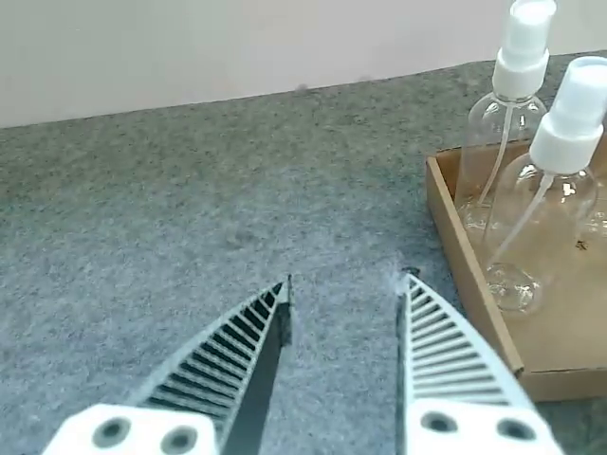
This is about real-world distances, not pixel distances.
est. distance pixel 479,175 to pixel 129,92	0.371 m
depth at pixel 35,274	0.328 m
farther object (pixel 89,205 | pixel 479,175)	pixel 89,205
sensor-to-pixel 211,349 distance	0.100 m
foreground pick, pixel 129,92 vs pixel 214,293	pixel 214,293
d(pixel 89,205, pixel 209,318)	0.176 m
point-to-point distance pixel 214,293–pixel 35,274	0.149 m
